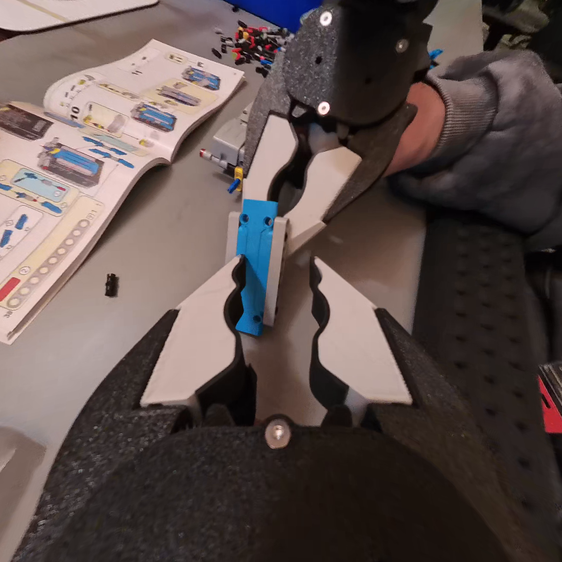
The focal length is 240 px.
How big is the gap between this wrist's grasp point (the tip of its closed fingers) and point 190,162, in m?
0.16

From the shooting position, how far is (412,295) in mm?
216

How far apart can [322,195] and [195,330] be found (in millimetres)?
105

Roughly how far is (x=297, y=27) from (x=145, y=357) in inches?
21.61

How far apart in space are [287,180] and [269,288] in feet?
0.27

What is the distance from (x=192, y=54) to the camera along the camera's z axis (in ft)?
0.99

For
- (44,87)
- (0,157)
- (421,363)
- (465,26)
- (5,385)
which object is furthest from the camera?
(465,26)

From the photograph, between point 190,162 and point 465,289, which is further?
point 190,162

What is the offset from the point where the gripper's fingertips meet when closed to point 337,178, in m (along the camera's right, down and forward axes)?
(0.033, -0.045, -0.015)

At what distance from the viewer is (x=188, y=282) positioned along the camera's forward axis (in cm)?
18.0

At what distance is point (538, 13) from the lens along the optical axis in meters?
2.31

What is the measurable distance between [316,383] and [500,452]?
16.6 cm

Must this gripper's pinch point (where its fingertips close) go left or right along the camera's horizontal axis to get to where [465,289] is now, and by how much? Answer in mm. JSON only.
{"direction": "right", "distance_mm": 159}

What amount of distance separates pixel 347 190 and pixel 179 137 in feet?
0.60

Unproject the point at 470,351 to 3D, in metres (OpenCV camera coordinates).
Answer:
(0.143, 0.053, 0.178)

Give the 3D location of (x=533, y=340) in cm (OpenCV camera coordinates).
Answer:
(24.1, 5.7, 22.6)

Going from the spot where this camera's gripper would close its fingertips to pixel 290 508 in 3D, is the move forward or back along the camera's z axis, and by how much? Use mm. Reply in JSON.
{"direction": "back", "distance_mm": 111}

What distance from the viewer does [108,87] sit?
0.23 meters

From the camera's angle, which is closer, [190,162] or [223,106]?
[190,162]

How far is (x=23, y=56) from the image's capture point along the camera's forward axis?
0.822 ft

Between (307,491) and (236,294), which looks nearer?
(307,491)

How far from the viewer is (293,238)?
0.15 metres

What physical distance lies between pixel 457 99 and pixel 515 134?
0.06 m

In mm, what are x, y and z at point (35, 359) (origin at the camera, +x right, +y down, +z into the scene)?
(-147, 47, 141)

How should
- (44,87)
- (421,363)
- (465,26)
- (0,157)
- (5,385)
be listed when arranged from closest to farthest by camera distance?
1. (421,363)
2. (5,385)
3. (0,157)
4. (44,87)
5. (465,26)

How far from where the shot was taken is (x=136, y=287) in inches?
6.73

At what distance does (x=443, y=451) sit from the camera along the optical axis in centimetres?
5.2
